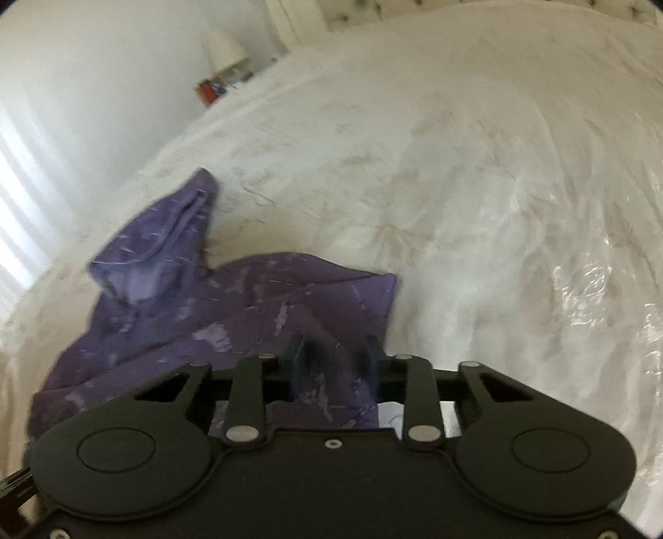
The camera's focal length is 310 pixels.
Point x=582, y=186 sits 16.9 centimeters from the camera.
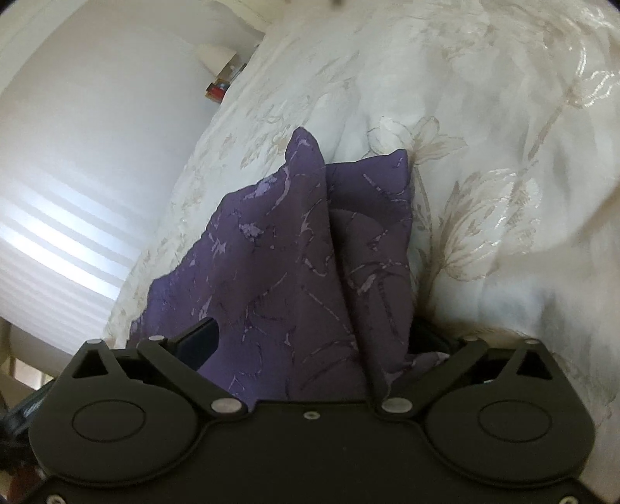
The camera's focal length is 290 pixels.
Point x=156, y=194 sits 136.7 centimeters from the camera.
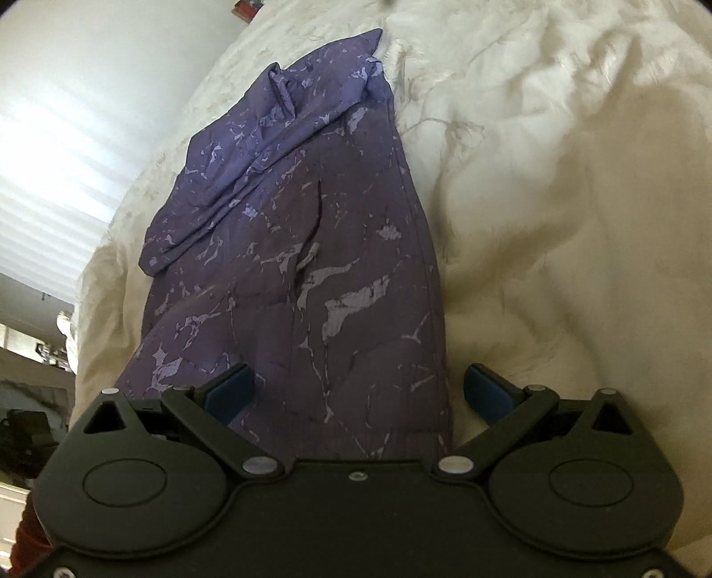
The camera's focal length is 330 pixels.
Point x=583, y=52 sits 12.9 centimeters from the camera.
